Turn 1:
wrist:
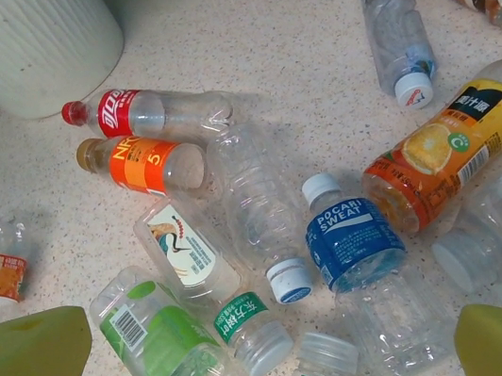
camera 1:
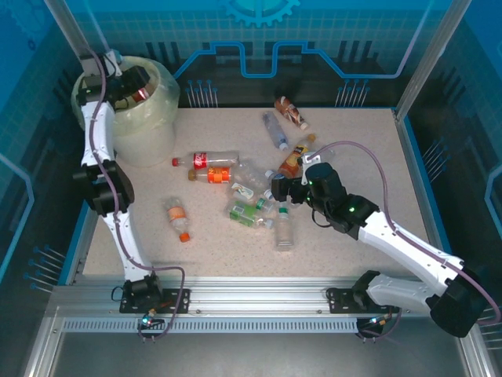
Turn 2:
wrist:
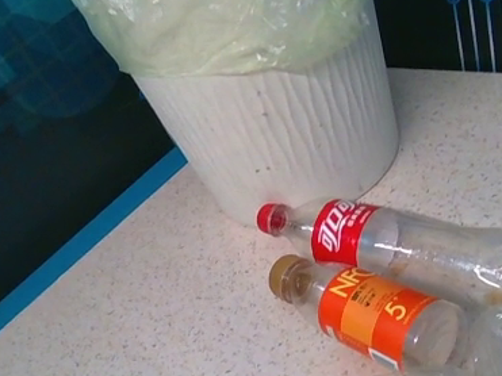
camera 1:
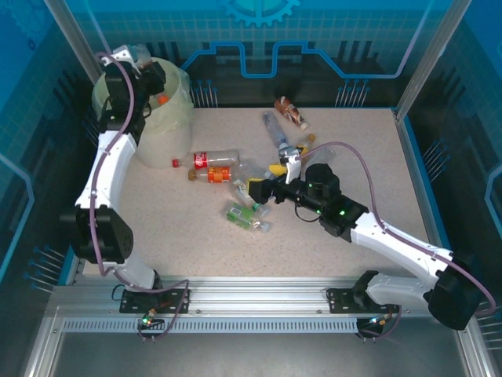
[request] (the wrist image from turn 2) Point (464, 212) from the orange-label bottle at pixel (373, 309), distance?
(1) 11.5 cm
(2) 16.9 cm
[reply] (2) 16.9 cm
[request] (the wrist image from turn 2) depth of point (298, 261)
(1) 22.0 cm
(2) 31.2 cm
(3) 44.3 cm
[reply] (3) 44.3 cm
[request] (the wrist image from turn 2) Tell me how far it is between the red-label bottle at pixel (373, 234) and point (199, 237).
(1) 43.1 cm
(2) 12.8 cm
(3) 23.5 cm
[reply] (3) 23.5 cm
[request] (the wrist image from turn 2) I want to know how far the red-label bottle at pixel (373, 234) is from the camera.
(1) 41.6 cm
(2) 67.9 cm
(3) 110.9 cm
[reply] (1) 41.6 cm
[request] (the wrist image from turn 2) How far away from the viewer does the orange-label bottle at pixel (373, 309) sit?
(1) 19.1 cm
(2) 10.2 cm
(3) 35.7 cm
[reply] (3) 35.7 cm
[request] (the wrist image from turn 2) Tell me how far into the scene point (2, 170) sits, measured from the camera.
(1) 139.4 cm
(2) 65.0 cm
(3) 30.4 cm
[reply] (2) 65.0 cm
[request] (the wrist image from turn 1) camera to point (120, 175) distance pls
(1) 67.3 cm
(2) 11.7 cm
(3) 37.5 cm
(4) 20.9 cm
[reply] (3) 37.5 cm
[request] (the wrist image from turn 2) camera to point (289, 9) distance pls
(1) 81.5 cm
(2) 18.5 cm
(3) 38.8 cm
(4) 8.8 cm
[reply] (3) 38.8 cm
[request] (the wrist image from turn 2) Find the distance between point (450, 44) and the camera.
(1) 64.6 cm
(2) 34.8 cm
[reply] (1) 64.6 cm
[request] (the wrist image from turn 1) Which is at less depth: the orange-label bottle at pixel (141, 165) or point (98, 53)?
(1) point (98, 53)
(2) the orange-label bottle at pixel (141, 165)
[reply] (2) the orange-label bottle at pixel (141, 165)
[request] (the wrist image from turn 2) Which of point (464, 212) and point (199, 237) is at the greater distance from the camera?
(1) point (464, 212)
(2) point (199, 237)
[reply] (2) point (199, 237)
